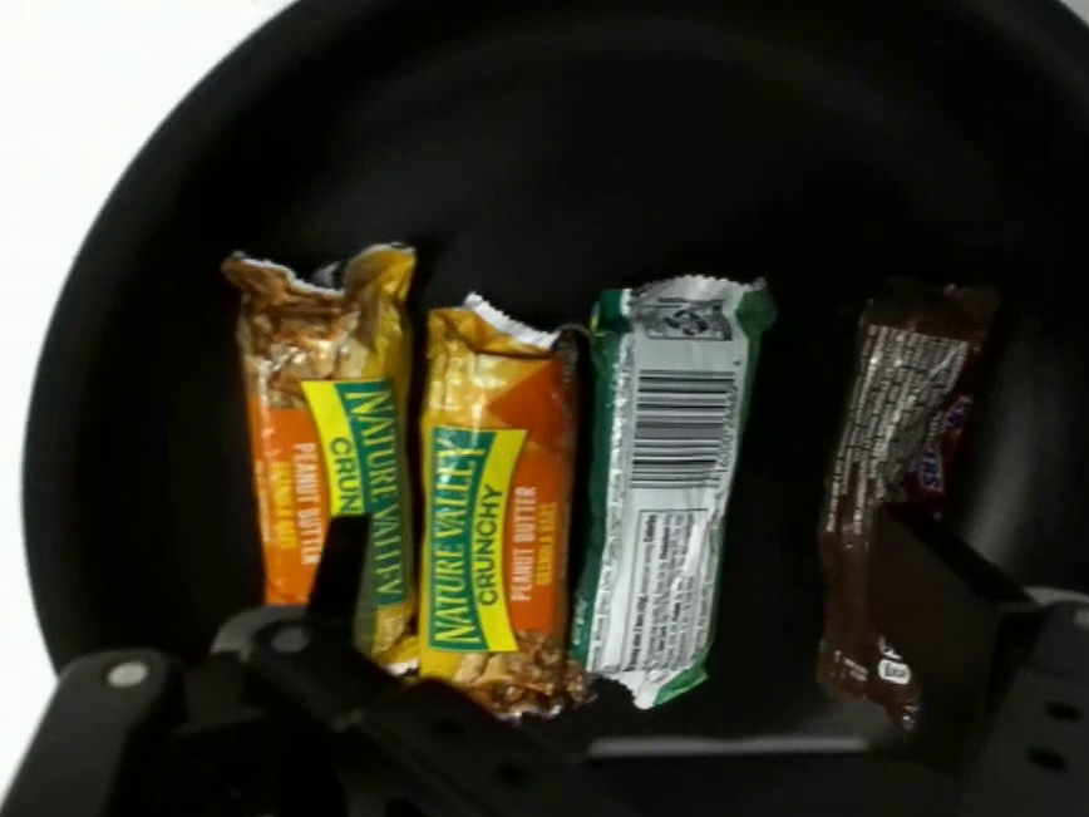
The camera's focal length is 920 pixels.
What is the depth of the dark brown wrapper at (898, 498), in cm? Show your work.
Actual size ≈ 3.2 cm
Edges: (827, 485), (943, 507)
Apparent size = √((943 - 827)² + (507 - 485)²) = 118 px
Distance from the camera = focal length · actual size / apparent size = 920 · 3.2 / 118 = 24.9 cm
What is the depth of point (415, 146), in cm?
23.3
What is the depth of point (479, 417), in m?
0.227
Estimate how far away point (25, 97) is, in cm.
22.6
